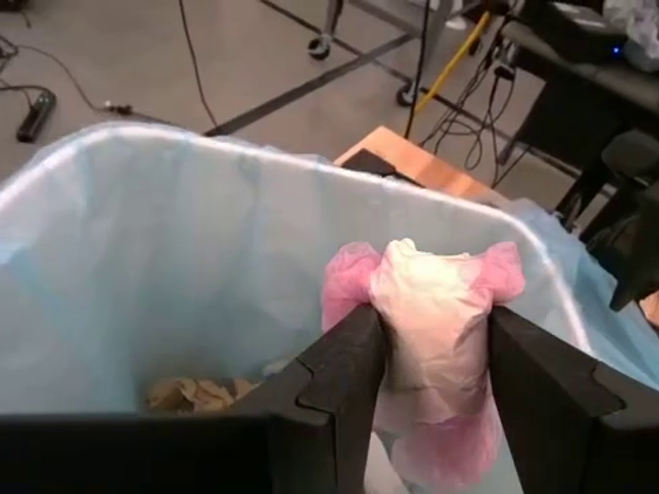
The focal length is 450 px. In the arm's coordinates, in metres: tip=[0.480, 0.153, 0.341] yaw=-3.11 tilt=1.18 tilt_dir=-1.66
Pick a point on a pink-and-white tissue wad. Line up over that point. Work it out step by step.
Pink-and-white tissue wad: at (433, 297)
Spot straight below the gripper: (437, 329)
Offset right in the picture ≈ -0.005 m
Offset up in the picture ≈ -0.001 m
Picture right, in the arm's axes = (cos(yaw), sin(yaw)) = (cos(-3.11), sin(-3.11)) = (-1.000, -0.032)
Picture up, in the arm's axes = (-sin(yaw), cos(yaw)) = (0.032, -1.000)
Move = offset right × picture right + offset up × picture up = -0.005 × (-1.000, -0.032) + (-0.001) × (0.032, -1.000) = (0.005, 0.001) m
Goal = tip + move = (0.480, 0.153) + (0.005, 0.001) = (0.485, 0.154) m
Length of the move = √(0.005² + 0.001²) = 0.005 m
Already lined up (within 0.02 m)? 0.005 < 0.02, so yes
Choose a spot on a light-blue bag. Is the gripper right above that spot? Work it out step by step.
Light-blue bag: at (159, 275)
Spot straight below the gripper: (437, 329)
Offset right in the picture ≈ -0.111 m
Offset up in the picture ≈ 0.103 m
Picture right, in the arm's axes = (cos(yaw), sin(yaw)) = (cos(-3.11), sin(-3.11)) = (-1.000, -0.032)
Picture up, in the arm's axes = (-sin(yaw), cos(yaw)) = (0.032, -1.000)
Move = offset right × picture right + offset up × picture up = -0.111 × (-1.000, -0.032) + 0.103 × (0.032, -1.000) = (0.114, -0.099) m
Goal = tip + move = (0.480, 0.153) + (0.114, -0.099) = (0.594, 0.054) m
Length of the move = √(0.114² + (-0.099)²) = 0.151 m
Lined up (within 0.02 m)? 0.151 ≥ 0.02, so no
